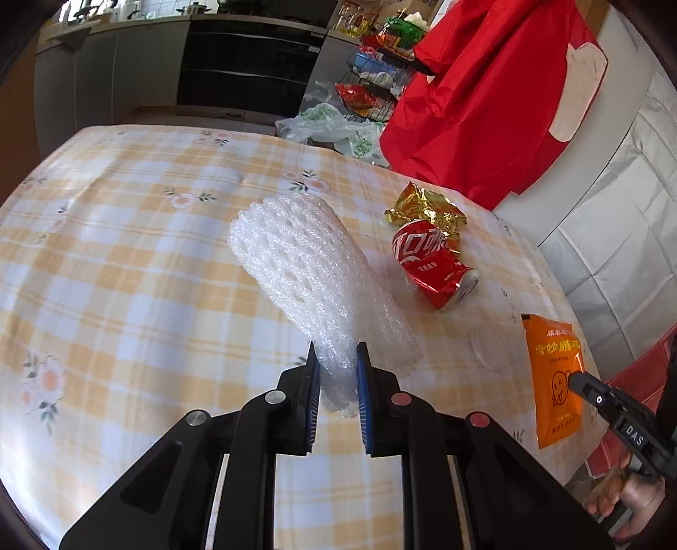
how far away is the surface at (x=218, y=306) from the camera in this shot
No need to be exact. approx. 189 millimeters
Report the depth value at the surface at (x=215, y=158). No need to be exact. approx. 303 millimeters
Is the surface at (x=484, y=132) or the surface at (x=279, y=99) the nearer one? the surface at (x=484, y=132)
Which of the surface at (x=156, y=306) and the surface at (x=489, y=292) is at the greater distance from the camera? the surface at (x=489, y=292)
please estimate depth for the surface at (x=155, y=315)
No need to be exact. approx. 162 millimeters
